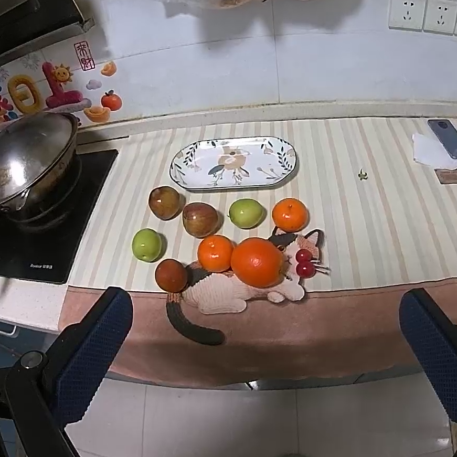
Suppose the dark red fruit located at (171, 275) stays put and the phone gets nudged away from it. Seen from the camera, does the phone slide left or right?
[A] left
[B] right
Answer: [B] right
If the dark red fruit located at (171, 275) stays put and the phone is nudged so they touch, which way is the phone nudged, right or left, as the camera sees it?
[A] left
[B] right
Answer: [A] left
